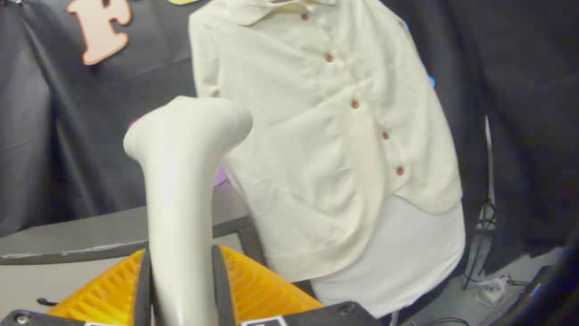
For this image, determine the depth of the upright steamer seen at (179, 213). In inches, please. Round it. Leave out the unit.
=> 5
Let me know the depth of the shirt seen at (330, 115). In inches, please. Round it. Leave out the unit.
=> 18
Tell me if the point at (393, 76) is beyond 9.2 inches from the camera.
=> yes
